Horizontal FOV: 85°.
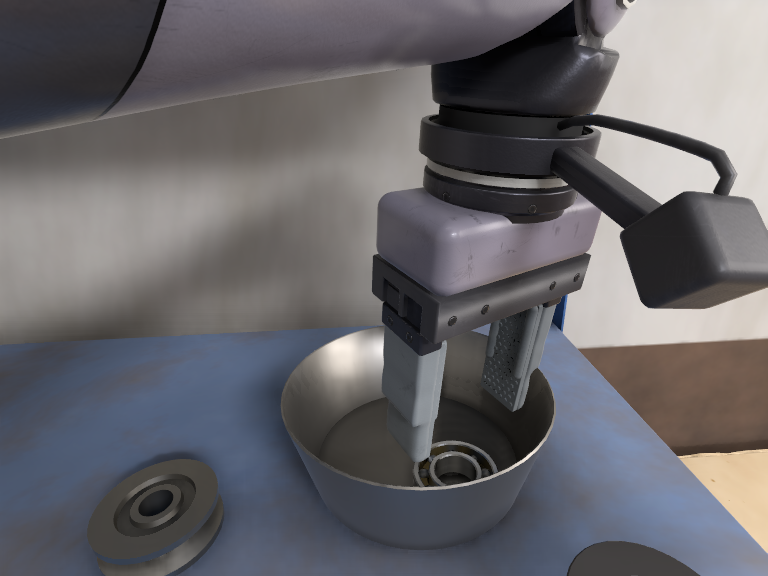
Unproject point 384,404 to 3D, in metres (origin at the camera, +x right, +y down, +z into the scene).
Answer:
(0.000, 0.095, 0.345)

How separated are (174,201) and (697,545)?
0.513 metres

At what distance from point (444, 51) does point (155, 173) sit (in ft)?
1.434

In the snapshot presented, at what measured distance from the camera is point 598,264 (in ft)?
1.654

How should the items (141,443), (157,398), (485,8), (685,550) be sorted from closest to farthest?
(485,8) → (685,550) → (141,443) → (157,398)

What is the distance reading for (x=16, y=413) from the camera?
0.355 m

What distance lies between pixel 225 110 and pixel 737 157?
55.2 centimetres

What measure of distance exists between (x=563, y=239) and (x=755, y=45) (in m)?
0.443

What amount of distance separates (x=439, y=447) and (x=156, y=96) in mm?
266

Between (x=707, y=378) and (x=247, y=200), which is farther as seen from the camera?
(x=707, y=378)

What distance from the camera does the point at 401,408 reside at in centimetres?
20.6

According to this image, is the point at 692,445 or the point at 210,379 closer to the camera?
the point at 210,379

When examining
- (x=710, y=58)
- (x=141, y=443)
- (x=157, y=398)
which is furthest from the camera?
(x=710, y=58)

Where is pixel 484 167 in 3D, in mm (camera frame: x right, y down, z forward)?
(35, -42, 146)

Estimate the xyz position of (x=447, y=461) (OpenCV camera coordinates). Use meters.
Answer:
(0.041, 0.111, 0.270)

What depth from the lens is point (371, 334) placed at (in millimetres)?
345

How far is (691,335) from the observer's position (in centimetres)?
54.7

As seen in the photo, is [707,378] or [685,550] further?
[707,378]

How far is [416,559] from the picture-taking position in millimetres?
225

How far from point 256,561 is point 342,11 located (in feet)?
0.847

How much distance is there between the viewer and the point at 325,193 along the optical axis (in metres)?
0.460

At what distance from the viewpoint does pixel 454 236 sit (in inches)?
5.75

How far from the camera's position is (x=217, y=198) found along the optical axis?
1.499 feet
